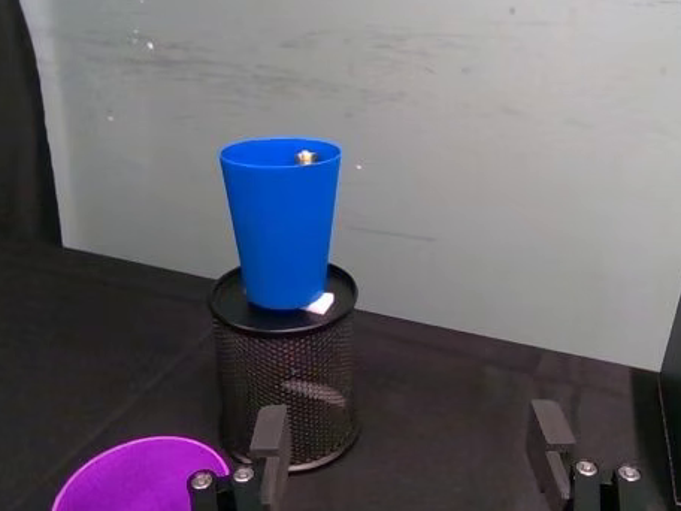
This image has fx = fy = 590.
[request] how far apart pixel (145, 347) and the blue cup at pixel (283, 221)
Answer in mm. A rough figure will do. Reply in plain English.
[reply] Straight line: 231 millimetres.
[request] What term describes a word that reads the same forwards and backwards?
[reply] A palindrome.
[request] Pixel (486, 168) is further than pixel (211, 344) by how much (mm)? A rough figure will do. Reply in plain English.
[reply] About 259 millimetres further away.
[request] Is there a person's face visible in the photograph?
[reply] No, there is no person's face visible in the photograph.
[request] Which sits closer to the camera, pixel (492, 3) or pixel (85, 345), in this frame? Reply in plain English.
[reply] The closer one is pixel (85, 345).
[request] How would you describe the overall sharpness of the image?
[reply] Slightly soft, but generally clear.
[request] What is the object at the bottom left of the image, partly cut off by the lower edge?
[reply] It is a purple, round, open container resembling a bowl or cup.
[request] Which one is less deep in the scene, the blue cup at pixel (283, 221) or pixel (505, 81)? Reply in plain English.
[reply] That would be the blue cup at pixel (283, 221).
